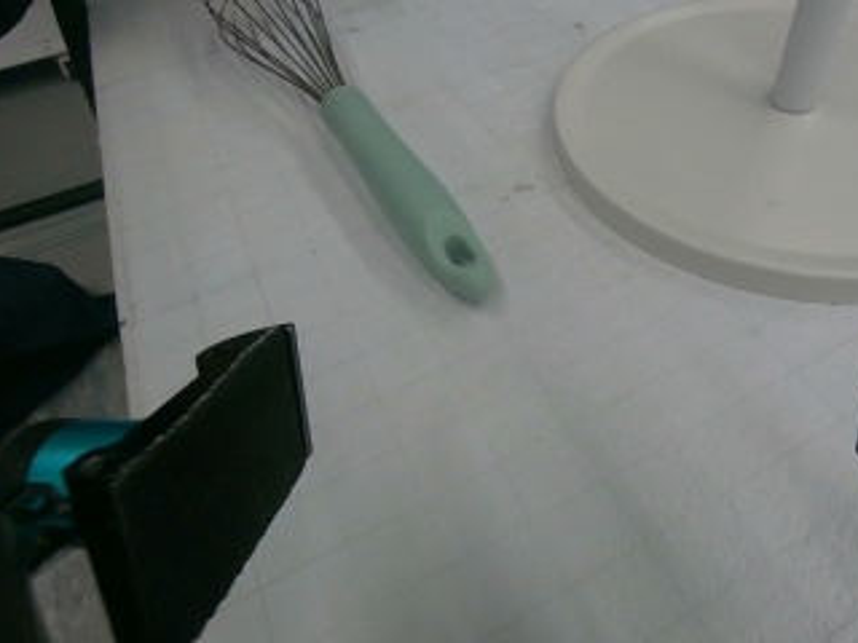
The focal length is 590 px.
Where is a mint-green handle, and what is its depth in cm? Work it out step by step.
Location: (414, 199)
Edges: (384, 210), (433, 178)
Apparent span = sqrt((433 - 384)**2 + (210 - 178)**2) = 59 px
True span ~ 2.2 cm
Distance from the camera = focal length * true span / apparent span = 590 * 2.2 / 59 = 22.0 cm
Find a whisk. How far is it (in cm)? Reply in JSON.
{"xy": [272, 30], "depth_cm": 35.4}
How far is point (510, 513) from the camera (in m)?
0.160
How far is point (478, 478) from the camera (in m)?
0.167
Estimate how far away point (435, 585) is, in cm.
14.9
